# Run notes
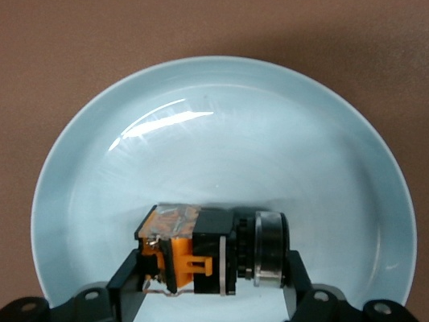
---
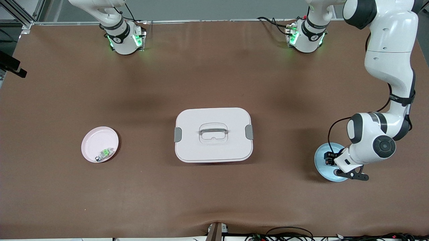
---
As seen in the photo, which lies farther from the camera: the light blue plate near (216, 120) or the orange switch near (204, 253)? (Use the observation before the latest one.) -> light blue plate
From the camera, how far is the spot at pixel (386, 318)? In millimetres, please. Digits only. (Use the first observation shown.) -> 96
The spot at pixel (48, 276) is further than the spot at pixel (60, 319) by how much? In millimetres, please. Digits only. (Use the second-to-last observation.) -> 55
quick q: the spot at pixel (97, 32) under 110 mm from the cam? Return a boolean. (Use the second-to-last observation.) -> False
